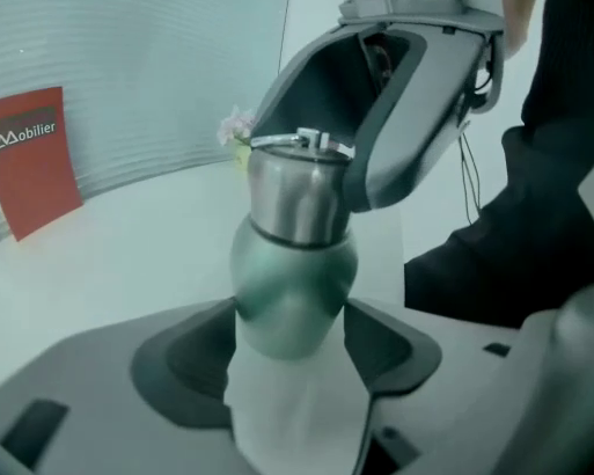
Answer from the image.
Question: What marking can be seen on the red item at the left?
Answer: It has white lettering that reads "Mobilier".

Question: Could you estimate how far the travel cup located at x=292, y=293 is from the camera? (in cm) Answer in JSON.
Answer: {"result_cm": 7.2}

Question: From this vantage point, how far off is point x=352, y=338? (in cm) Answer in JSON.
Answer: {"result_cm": 7.0}

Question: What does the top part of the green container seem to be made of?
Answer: Shiny, silvery metal

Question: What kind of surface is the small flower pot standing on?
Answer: A plain white tabletop

